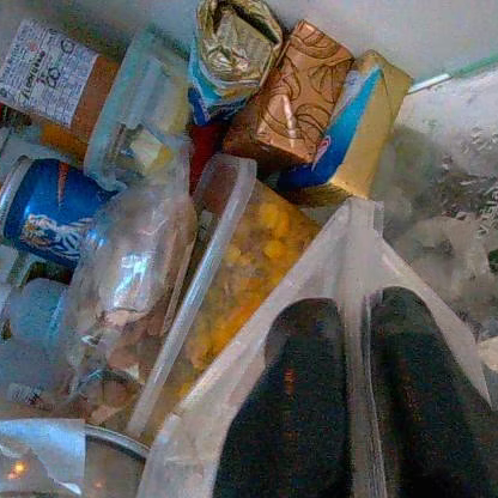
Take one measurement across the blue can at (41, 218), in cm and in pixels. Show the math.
True span ≈ 6.6 cm
Endpoints: (25, 250), (69, 167)
Span in pixels = √((69 - 25)² + (250 - 167)²) = 94 px
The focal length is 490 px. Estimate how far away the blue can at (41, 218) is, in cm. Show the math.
Depth = focal length × true span / span in pixels = 490 × 6.6 / 94 = 34.4 cm
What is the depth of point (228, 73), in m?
0.25
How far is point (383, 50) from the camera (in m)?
0.25
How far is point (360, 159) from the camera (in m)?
0.26
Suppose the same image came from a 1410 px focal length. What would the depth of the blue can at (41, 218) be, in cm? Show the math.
Depth = focal length × true span / span in pixels = 1410 × 6.6 / 94 = 99.0 cm
